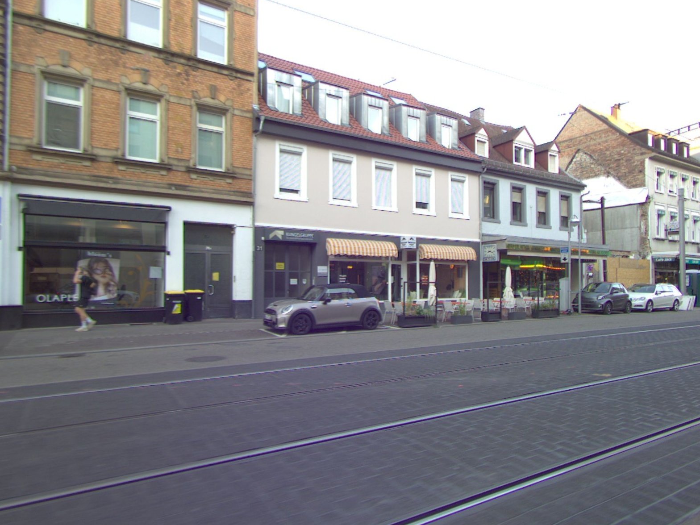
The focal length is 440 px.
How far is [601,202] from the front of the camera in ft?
116

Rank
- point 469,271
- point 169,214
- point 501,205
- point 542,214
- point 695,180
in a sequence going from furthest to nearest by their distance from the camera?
point 695,180 > point 542,214 > point 501,205 > point 469,271 > point 169,214

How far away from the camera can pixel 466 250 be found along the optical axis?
2204 centimetres

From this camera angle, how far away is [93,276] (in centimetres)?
1261

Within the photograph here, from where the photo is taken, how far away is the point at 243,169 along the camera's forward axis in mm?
16407

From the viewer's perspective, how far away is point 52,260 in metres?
18.0

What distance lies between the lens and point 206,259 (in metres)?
15.9

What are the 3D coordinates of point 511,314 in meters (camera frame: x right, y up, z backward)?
(6.54, -2.01, -17.99)

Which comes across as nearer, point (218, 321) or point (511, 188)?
point (218, 321)

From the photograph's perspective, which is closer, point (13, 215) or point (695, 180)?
point (13, 215)

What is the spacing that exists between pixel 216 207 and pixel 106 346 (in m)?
7.03

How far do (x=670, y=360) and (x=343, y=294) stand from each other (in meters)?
8.59

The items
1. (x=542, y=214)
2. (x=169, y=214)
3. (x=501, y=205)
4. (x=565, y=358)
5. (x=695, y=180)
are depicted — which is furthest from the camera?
(x=695, y=180)

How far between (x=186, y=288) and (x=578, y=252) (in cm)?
2132

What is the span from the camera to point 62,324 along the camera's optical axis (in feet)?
41.6

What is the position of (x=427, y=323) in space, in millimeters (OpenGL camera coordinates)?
(2614, -1997, -15011)

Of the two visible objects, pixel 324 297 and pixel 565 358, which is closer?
pixel 565 358

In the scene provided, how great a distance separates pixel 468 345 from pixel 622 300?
17.7 m

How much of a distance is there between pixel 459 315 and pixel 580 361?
356 inches

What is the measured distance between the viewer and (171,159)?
49.4 ft

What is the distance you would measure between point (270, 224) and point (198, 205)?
2.77m

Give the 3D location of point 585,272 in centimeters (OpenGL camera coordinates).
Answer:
(1771, -71, -3365)

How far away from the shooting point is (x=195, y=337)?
440 inches
